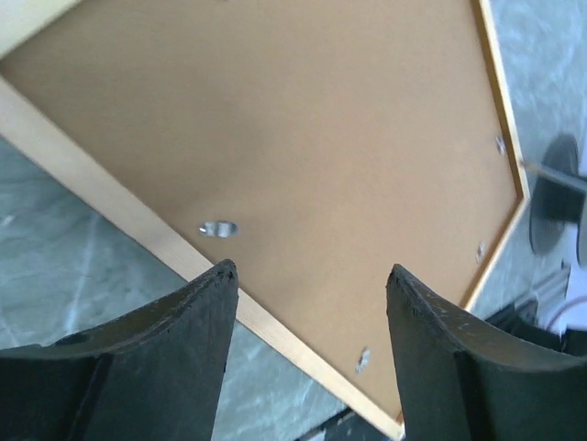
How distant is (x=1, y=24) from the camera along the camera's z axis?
143mm

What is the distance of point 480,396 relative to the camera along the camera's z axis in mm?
56

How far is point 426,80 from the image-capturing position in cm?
30.8

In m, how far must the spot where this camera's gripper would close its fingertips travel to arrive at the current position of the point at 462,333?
0.075

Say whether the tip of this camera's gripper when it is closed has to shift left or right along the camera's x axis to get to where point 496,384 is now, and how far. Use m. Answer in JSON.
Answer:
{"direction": "right", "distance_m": 0.020}

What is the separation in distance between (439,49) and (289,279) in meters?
0.221

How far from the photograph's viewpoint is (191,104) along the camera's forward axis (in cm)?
19.7

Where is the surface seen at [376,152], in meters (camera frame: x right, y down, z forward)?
(0.062, -0.050, 0.288)

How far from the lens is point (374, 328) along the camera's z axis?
13.07 inches

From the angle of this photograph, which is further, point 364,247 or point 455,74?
point 455,74

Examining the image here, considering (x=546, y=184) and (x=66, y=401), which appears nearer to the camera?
(x=66, y=401)

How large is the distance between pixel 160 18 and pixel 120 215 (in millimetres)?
89

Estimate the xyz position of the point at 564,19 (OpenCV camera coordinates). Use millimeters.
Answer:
(357, -264, 487)

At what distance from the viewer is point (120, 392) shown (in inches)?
2.66

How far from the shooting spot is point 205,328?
111mm

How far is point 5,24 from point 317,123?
155 mm

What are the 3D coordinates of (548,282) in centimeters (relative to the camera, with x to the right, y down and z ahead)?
(45.5, 11.1, 66.4)

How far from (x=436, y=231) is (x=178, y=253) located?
0.252 metres

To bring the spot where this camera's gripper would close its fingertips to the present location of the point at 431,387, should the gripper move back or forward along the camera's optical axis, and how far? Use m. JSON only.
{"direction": "back", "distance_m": 0.067}

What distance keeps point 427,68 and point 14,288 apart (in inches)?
11.79

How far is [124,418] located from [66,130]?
0.137m

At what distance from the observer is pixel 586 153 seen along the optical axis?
68.5 centimetres

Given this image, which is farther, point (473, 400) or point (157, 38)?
point (157, 38)

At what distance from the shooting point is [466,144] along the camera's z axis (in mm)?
366

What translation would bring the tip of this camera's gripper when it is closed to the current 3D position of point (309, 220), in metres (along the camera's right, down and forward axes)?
(0.004, -0.018, 0.112)

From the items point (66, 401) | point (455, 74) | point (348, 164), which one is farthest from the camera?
point (455, 74)

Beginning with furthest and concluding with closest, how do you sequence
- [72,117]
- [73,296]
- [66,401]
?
1. [73,296]
2. [72,117]
3. [66,401]
